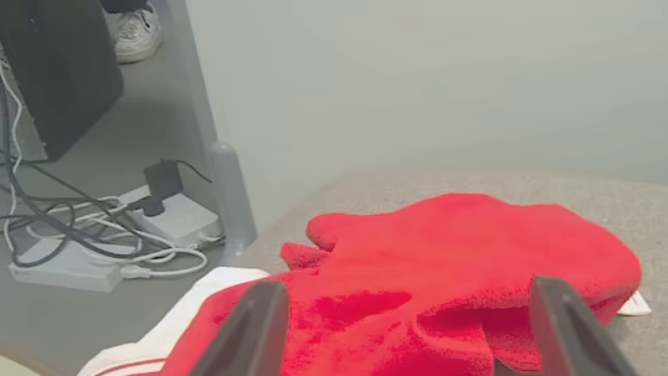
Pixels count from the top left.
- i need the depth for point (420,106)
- Around 28.7 in.
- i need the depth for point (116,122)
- Around 69.9 in.
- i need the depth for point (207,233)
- Around 45.7 in.
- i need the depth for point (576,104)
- Around 25.6 in.
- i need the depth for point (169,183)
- Around 50.2 in.
